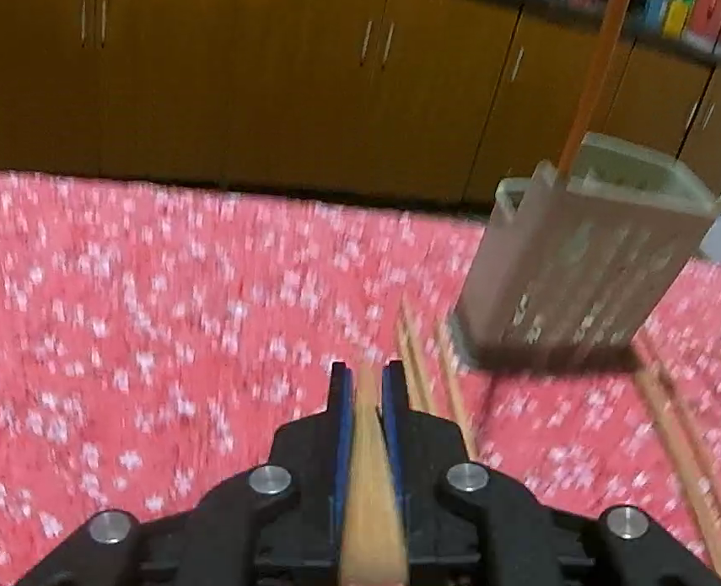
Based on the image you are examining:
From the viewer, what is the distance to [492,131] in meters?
1.468

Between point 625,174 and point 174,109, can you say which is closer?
point 625,174

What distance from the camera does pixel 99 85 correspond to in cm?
120.0

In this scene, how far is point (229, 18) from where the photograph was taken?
3.758ft

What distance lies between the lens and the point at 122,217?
36.7 cm

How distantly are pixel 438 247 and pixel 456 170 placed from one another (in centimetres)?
120.3

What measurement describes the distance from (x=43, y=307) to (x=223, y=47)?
3.683 ft

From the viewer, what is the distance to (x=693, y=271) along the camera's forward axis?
486 mm

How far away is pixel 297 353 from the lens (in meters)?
0.308

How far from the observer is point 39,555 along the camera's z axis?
17.9cm

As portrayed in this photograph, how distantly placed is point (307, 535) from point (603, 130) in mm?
1730

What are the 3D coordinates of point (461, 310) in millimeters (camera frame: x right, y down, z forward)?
(67, 12, 338)

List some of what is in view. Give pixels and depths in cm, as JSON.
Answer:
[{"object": "wooden chopstick", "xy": [371, 510], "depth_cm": 7.7}, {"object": "red floral tablecloth", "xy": [32, 341], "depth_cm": 26.4}]

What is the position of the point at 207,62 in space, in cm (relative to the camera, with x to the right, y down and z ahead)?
(-40.2, -59.4, 121.7)

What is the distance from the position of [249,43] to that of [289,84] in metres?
0.160

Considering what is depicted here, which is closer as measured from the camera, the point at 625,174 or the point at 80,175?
the point at 625,174

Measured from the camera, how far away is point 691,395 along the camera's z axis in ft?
1.110

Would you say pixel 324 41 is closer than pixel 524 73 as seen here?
Yes
